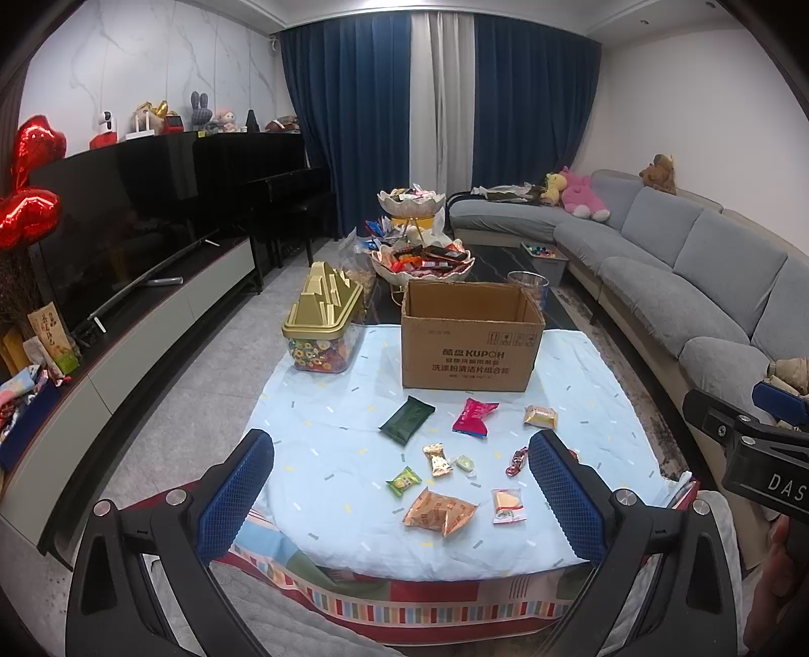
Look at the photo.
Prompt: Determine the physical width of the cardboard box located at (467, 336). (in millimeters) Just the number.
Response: 227

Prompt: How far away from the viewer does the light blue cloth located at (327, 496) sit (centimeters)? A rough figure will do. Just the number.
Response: 38

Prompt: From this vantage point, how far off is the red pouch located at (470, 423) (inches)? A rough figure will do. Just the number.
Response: 18

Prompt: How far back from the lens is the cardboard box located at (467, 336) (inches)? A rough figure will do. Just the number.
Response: 19

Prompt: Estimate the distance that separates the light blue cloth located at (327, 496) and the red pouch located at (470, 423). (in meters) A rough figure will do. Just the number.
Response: 0.24

